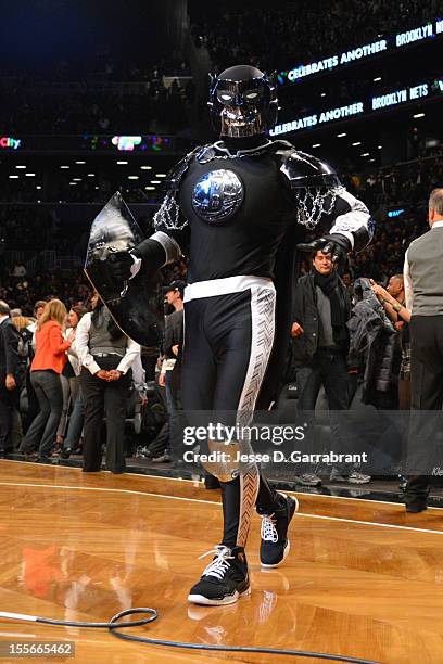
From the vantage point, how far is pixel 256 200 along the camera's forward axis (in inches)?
138

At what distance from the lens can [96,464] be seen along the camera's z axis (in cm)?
825

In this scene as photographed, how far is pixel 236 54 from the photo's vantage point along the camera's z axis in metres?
34.9

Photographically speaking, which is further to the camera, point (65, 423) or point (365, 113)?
point (365, 113)

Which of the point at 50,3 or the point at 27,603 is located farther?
the point at 50,3

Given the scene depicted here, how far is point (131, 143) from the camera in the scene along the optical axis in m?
35.8

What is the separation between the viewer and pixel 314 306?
6902mm

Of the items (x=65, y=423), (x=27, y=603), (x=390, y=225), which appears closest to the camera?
(x=27, y=603)

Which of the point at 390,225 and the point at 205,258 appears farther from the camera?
the point at 390,225

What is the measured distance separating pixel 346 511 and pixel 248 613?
2656 mm

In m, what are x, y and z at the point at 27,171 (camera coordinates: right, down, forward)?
(-8.14, -6.72, 39.38)

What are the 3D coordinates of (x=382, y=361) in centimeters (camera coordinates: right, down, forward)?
(119, 22, 692)

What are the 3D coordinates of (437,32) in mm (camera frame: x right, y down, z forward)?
(6391, -8902, 27812)

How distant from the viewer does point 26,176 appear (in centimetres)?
3962

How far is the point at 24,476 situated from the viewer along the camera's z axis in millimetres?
7770

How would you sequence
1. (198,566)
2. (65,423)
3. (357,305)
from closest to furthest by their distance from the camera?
(198,566), (357,305), (65,423)

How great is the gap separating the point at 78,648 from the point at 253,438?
2.58 metres

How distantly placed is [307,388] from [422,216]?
56.1ft

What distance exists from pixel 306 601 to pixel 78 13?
38.4 metres

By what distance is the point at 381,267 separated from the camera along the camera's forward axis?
1997 cm

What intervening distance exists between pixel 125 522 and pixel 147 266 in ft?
6.95

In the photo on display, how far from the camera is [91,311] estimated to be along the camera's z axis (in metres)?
8.42

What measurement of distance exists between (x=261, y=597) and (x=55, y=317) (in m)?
6.20
